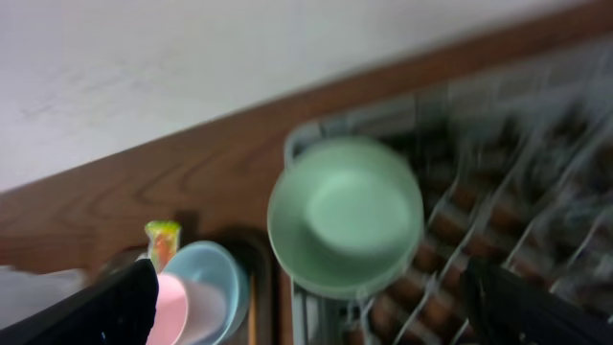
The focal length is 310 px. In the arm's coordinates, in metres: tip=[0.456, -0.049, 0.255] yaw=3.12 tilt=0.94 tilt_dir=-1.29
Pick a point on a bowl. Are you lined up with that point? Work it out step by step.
Bowl: at (346, 206)
Where the gripper would land, going straight down: (402, 310)
Gap right in the image: about -0.029 m
Gap up in the image: about 0.083 m
Image right, in the arm's axes = (cos(yaw), sin(yaw)) = (cos(3.12), sin(3.12)) = (-1.000, 0.022)
Image up, in the arm's axes = (-sin(yaw), cos(yaw)) = (-0.022, -1.000)
Move = gap right * image right + gap up * image up = -0.029 * (-1.000, 0.022) + 0.083 * (-0.022, -1.000) = (0.027, -0.084) m
New position = tip + move = (0.456, -0.049) + (0.027, -0.084) = (0.483, -0.133) m
Distance to move = sqrt(0.027^2 + (-0.084)^2) = 0.088 m
Lined up (within 0.02 m)? 0.088 >= 0.02, so no
